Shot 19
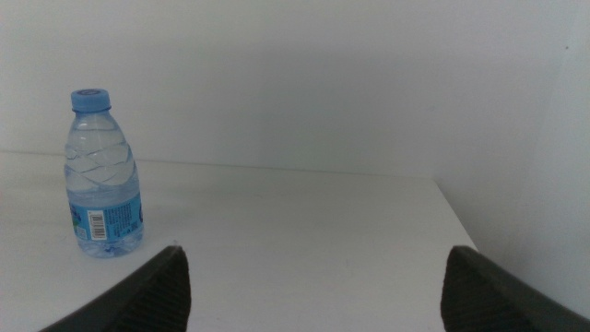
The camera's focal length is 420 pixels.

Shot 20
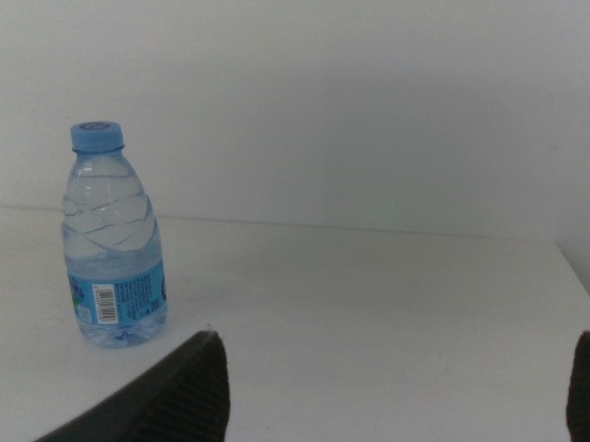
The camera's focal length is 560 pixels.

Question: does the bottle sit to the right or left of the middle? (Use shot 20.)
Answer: left

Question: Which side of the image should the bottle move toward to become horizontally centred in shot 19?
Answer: right

